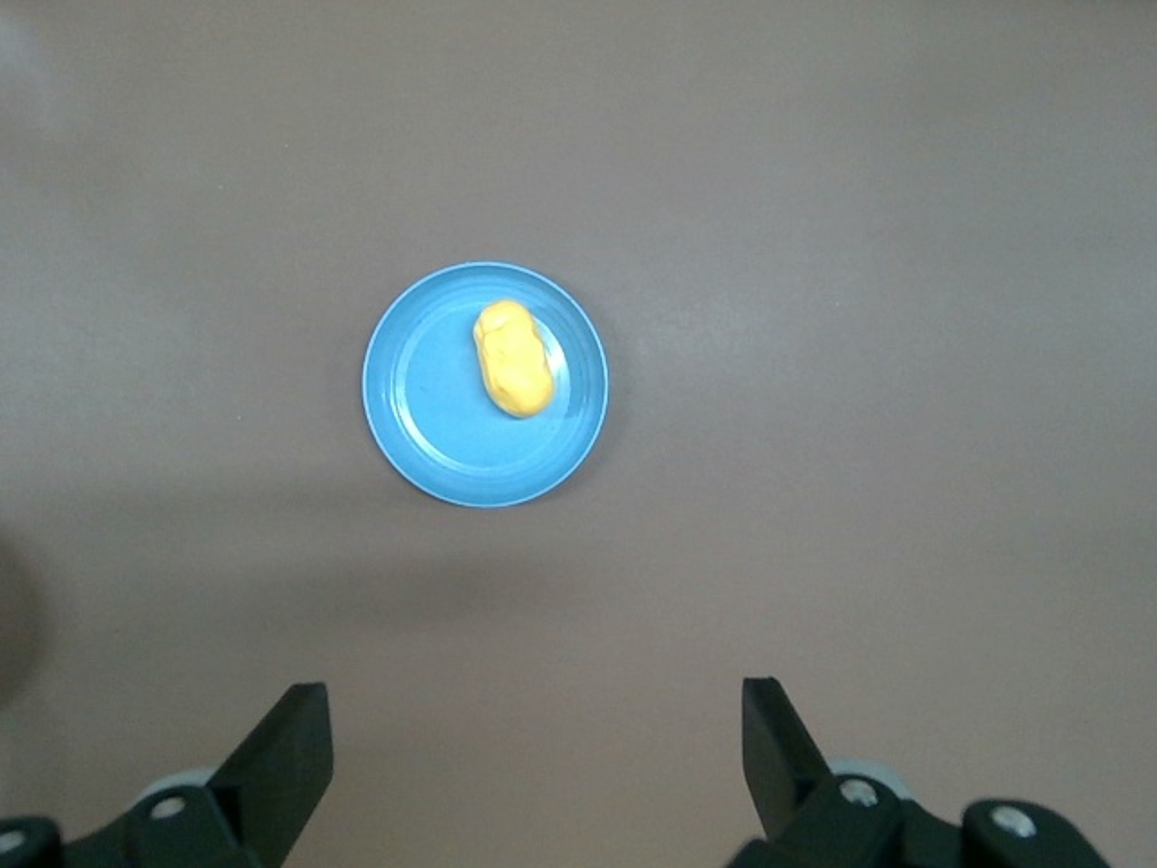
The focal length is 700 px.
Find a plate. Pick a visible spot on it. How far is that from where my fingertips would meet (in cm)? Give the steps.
Where the fingertips would meet: at (536, 691), depth ≈ 16.4 cm
Plate: at (440, 429), depth ≈ 57.8 cm
Ahead = object depth - fingertip depth = 57.8 - 16.4 = 41.4 cm
Right of the fingertips ≈ -10.7 cm
Down from the fingertips ≈ -6.6 cm
Straight-line distance = √(ahead² + right² + down²) = √(41.4² + (-10.7)² + (-6.6)²) = 43.3 cm
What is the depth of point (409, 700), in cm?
60.1
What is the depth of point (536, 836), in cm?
61.4
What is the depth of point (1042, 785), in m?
0.63
